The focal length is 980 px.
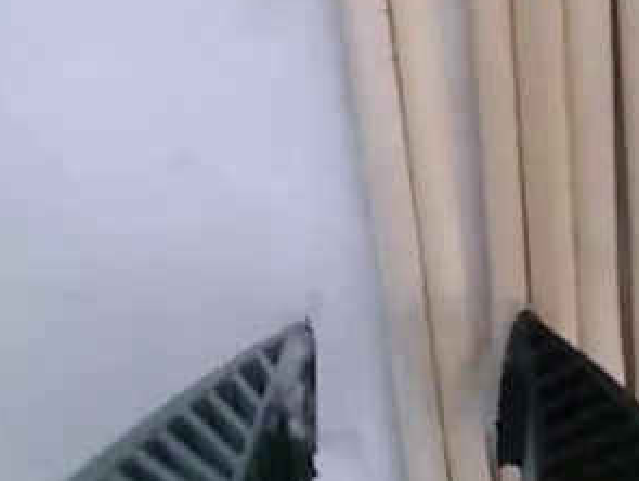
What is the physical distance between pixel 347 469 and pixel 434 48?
0.063 meters

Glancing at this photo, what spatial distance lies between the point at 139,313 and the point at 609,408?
2.61 inches

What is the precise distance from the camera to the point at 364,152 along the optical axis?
0.406 ft

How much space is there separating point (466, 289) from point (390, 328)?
12mm

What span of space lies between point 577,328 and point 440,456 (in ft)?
0.086

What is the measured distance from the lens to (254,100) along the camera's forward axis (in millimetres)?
126

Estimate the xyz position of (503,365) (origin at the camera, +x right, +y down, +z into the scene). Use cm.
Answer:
(2.4, 1.6, 12.7)

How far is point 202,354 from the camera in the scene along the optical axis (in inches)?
5.50

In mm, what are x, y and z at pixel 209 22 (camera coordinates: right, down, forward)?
(-14, -27, 123)

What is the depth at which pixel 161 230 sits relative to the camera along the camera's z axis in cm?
13.4

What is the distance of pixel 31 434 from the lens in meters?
0.149

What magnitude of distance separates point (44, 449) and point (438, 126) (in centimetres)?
7.7

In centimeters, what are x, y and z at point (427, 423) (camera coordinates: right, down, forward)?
(1.5, 2.5, 13.6)

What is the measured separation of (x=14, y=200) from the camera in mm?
135

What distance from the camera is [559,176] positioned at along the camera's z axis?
0.121 metres

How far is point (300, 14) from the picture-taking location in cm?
12.1

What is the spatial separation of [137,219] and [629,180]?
0.065m

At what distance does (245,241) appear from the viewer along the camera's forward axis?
13.3cm
